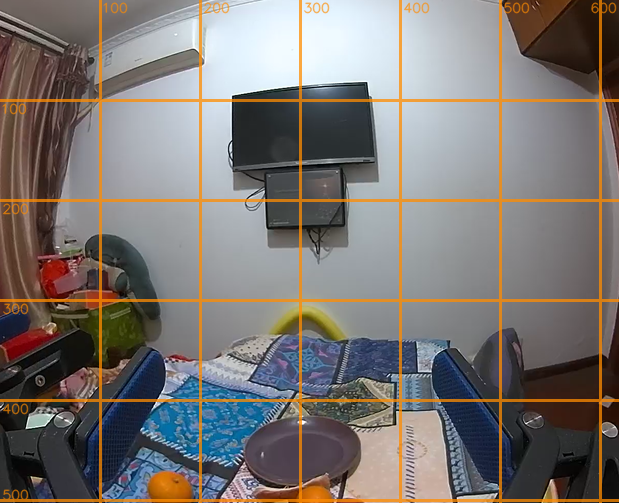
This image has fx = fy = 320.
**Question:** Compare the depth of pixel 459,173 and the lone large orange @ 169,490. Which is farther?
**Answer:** pixel 459,173

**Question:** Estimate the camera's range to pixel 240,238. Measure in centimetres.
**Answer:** around 166 cm

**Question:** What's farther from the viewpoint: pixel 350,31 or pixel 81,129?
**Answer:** pixel 81,129

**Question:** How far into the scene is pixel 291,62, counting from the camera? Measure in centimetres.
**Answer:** around 156 cm

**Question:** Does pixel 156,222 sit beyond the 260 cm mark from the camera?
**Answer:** no

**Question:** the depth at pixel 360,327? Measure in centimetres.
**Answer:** around 162 cm

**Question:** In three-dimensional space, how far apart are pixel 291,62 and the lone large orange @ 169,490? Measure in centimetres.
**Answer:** around 187 cm

